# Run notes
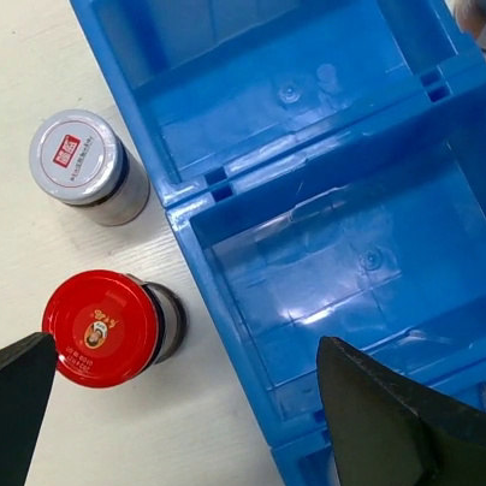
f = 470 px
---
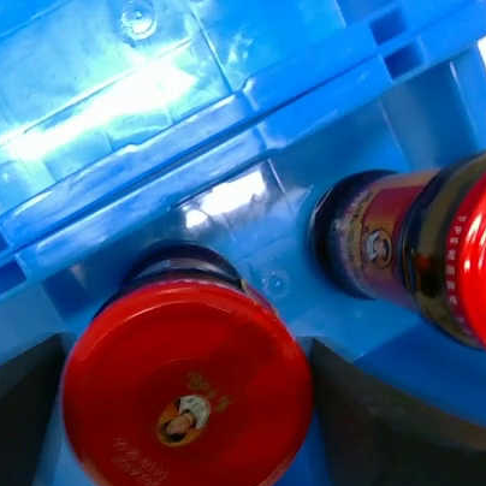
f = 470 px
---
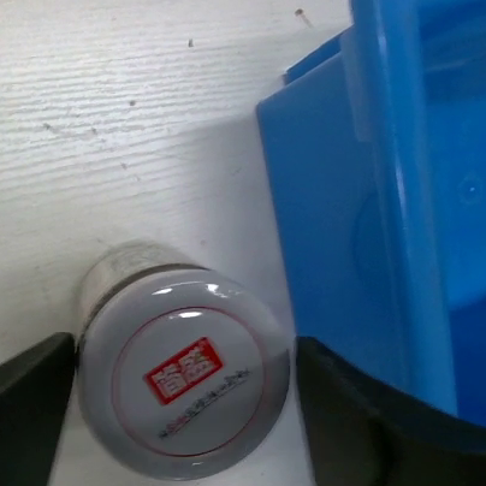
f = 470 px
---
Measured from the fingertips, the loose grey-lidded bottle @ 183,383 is 2.0 centimeters away.
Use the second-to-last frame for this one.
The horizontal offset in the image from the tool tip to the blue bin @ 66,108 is 6.2 centimeters to the left.
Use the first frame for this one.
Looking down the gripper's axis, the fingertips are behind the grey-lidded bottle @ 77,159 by 18.1 centimeters.
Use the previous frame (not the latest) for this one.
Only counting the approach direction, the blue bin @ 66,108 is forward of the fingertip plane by 13.7 centimeters.
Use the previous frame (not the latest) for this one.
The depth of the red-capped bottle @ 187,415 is 11.7 centimeters.
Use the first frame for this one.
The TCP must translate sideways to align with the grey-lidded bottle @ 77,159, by 7.6 centimeters to the left.
